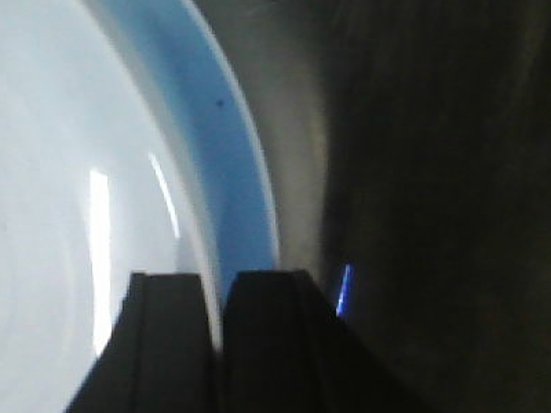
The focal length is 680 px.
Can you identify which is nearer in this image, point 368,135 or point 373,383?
point 373,383

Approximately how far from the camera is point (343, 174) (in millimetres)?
152

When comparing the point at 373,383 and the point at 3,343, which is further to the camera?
the point at 3,343

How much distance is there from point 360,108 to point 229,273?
4.5cm

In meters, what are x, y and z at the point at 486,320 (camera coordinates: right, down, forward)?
(0.044, 0.023, 0.152)

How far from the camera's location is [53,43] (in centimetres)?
12.7

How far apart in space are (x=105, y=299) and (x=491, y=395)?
0.084 metres

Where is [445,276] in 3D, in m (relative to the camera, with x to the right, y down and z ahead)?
(0.036, 0.014, 0.152)

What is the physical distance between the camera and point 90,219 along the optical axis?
0.139 m

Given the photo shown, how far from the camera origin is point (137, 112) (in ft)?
0.417

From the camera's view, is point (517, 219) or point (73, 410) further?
point (517, 219)

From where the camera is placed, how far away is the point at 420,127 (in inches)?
5.75

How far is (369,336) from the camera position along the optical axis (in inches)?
6.26

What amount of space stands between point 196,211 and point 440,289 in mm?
56

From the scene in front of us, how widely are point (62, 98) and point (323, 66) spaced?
56mm

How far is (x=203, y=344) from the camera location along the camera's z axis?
0.300 feet

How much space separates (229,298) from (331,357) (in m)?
0.020

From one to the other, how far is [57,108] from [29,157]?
13 millimetres

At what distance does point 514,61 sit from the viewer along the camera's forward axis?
13.9 centimetres

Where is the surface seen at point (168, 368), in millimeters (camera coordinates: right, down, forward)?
(-13, 20, 87)

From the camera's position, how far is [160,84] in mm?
140
